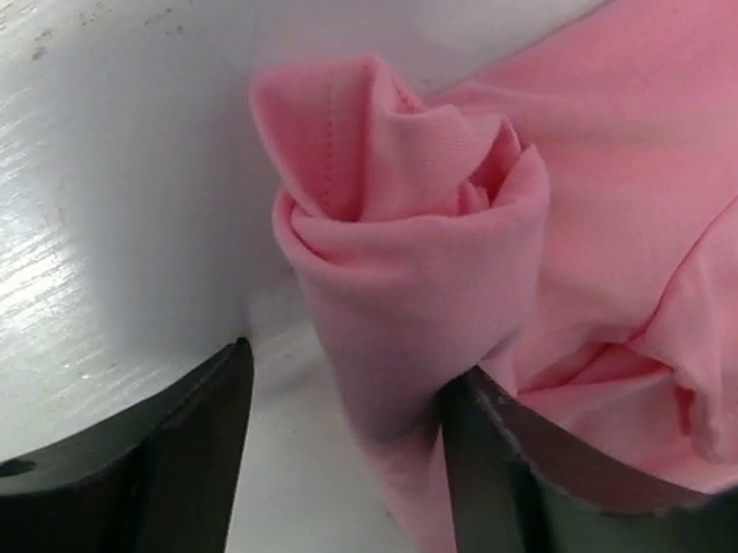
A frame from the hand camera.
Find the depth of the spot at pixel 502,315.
13.3 centimetres
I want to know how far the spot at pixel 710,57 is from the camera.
14.1 centimetres
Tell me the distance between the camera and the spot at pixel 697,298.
17.4 centimetres
